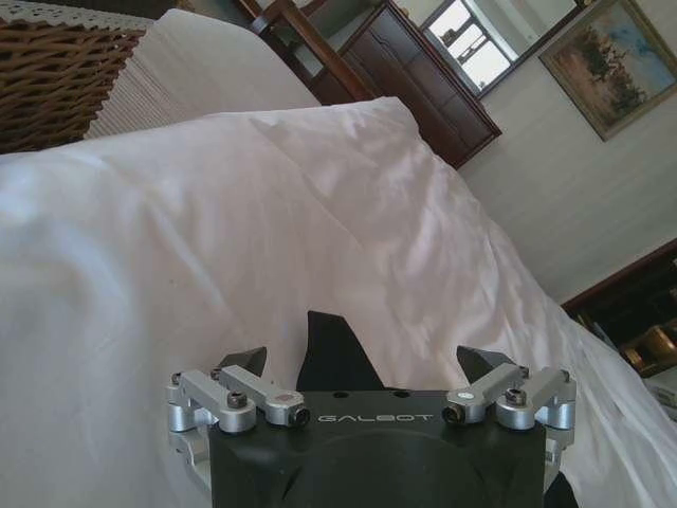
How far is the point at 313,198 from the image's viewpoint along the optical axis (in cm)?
35.9

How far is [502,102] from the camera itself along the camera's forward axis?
3.090m

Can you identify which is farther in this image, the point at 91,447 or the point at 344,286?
the point at 344,286

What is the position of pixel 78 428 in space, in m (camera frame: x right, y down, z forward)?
(-0.084, 0.054, 0.133)

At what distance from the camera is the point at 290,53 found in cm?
306.7

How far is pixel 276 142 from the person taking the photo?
385 millimetres

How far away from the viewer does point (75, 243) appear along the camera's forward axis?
158mm

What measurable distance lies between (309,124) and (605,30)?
10.610 feet

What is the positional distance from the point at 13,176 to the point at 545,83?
3473mm

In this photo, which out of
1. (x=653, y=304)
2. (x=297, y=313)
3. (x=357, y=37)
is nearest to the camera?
(x=297, y=313)

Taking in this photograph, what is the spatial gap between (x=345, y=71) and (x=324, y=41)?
4.79 inches

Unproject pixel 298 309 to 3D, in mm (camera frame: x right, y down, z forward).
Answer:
(-26, 32, 263)

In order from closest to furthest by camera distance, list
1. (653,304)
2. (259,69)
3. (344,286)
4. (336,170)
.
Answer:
(344,286) < (336,170) < (259,69) < (653,304)

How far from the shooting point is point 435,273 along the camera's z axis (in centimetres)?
58.0

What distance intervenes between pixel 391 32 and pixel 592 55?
1.425 metres

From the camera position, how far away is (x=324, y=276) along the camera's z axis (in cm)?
31.2

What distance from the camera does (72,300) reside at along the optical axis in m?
0.147

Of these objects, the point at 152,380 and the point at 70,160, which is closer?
the point at 152,380

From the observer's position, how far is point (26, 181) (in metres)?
0.162

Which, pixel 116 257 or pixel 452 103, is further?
pixel 452 103

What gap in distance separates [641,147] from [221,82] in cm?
325.7

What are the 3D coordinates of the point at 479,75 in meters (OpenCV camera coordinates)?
(1.016, -1.340, 3.033)

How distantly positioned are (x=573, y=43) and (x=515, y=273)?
257.7cm
